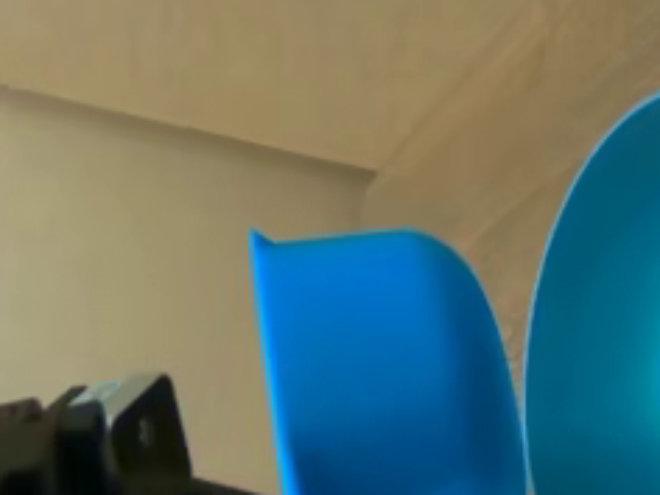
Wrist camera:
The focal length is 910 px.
Which one is closer to the lens, the spot at column 580, row 297 or the spot at column 113, row 160, in this image? Tell me briefly. Answer: Should be the spot at column 580, row 297.
Is the spot at column 194, row 482 farther from the camera than the spot at column 158, row 191? Answer: no
Let me know whether the spot at column 418, row 404 is farther from the camera than 30 cm. Answer: no
What's farther from the viewpoint: the spot at column 362, row 440 or the spot at column 311, row 51? Tell me briefly. Answer: the spot at column 311, row 51
I'm wondering how far the spot at column 311, row 51 is from the spot at column 113, row 160. Give it in cm. Answer in a sentence. Answer: I'd say 31.0 cm.
what's the real distance the spot at column 158, row 191 to the spot at column 362, row 440
Give it in cm. Tell me briefly. Answer: Somewhere around 89.4 cm.
